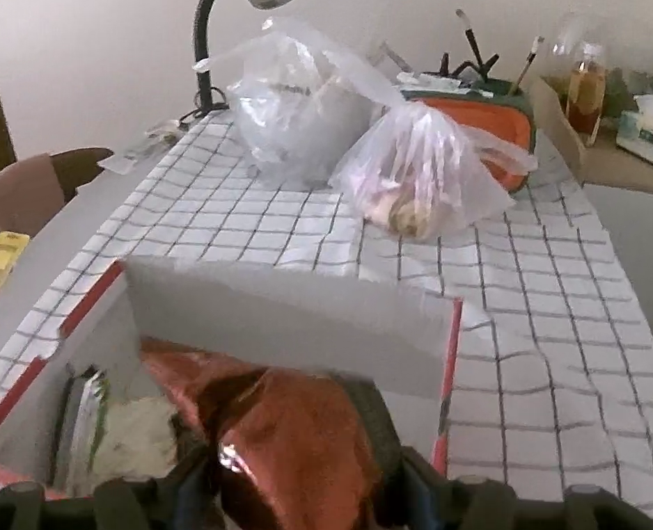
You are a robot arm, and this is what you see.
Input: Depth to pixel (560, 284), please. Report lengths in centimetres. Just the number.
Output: 54.2
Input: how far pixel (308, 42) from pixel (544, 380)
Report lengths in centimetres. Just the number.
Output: 40.9
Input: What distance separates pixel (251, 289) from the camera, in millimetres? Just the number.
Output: 399
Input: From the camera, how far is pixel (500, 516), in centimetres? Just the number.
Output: 7.5
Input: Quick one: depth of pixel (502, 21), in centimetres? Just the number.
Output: 90.8
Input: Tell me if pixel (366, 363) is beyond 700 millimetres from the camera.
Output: No
